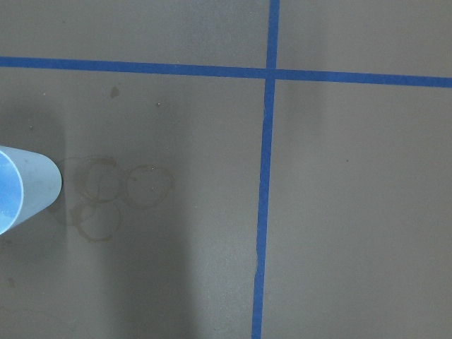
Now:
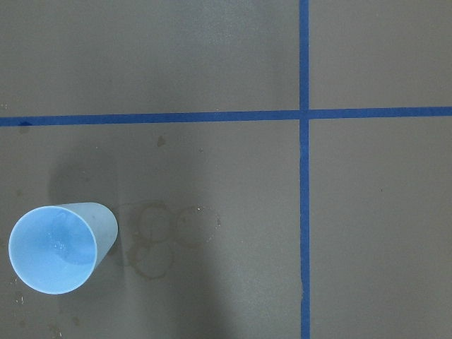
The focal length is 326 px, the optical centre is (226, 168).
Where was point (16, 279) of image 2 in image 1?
out of view
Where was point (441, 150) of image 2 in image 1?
[412, 123]
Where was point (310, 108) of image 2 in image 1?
[277, 67]
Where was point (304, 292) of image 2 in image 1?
[258, 264]
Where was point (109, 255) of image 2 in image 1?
[51, 212]
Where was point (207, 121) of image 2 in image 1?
[166, 73]
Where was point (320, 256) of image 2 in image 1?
[278, 227]
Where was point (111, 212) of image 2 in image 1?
[55, 165]
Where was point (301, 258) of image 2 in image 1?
[257, 228]
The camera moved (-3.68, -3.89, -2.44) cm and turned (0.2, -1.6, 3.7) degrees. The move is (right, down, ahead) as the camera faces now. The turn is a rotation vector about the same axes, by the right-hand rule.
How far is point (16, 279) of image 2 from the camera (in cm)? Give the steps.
In image 1: out of view, so can't triangulate
Depth by eye ≈ 36.7 cm
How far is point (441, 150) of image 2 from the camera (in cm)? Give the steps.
In image 1: (412, 123)
Lens distortion: small
Without the rotation = (412, 123) rotated by (-0.2, 1.6, -3.7) degrees = (421, 111)
Shift in y = 111 − 150 = -39 px
Pixels from centre = 111 − 168 = -57 px
Depth = (focal length × move down − pixels from centre × move ahead) ÷ shift = (326 × (-3.89) − (-57) × (-2.44)) ÷ (-39) = (-1268.14 − 139.08) ÷ (-39) = -1407.22 ÷ (-39) = 36.1 cm
